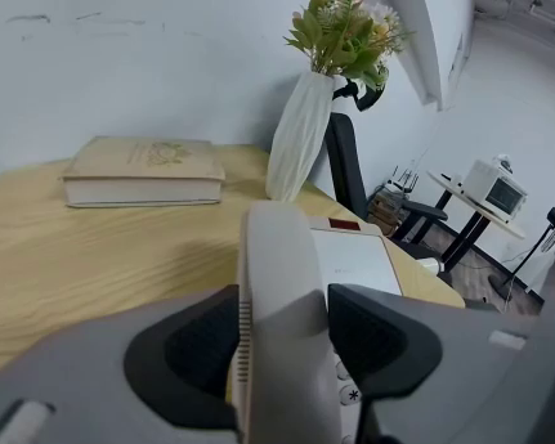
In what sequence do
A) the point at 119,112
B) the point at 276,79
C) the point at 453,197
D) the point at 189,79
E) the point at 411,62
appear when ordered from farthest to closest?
the point at 453,197 → the point at 411,62 → the point at 276,79 → the point at 189,79 → the point at 119,112

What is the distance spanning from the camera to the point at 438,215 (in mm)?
765

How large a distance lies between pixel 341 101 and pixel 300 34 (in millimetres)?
639

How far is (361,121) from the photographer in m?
0.899

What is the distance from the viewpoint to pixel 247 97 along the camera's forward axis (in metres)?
0.431

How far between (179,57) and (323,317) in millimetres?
462

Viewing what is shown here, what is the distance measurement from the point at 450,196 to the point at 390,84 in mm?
1079

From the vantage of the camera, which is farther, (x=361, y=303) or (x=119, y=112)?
(x=119, y=112)

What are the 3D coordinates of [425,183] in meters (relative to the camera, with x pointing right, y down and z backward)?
(2.144, -0.501, -2.336)

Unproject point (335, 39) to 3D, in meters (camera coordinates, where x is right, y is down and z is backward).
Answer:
(0.070, -0.220, -0.167)

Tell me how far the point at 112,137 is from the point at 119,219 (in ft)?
0.612

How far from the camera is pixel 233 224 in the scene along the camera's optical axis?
0.892ft

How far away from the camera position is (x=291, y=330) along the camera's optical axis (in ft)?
0.293

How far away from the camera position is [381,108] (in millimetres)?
965

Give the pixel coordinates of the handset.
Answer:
[282,267]

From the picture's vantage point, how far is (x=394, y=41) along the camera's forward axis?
17.0 centimetres

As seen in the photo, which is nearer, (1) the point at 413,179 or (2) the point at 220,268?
(2) the point at 220,268

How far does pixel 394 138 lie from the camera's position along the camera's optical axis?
141.7 centimetres
